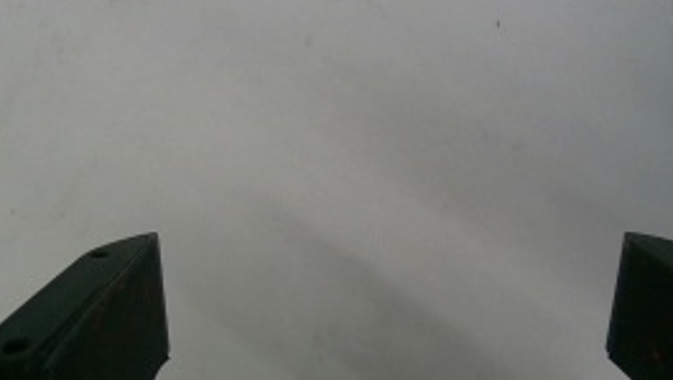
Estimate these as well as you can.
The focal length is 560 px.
Between pixel 228,235 and pixel 136,241, the greater distance from the camera belongs to pixel 228,235.
Between pixel 424,44 and pixel 646,325, the greater distance from the camera belongs to pixel 424,44.
In this image, the depth of pixel 523,138 is roughly 14.9 cm.
Along the camera's viewing axis, pixel 266,294 is 15.1 cm out.
In camera coordinates, pixel 217,190 has a depth of 15.8 cm.
Pixel 217,190 and pixel 424,44 are 7.1 cm apart.
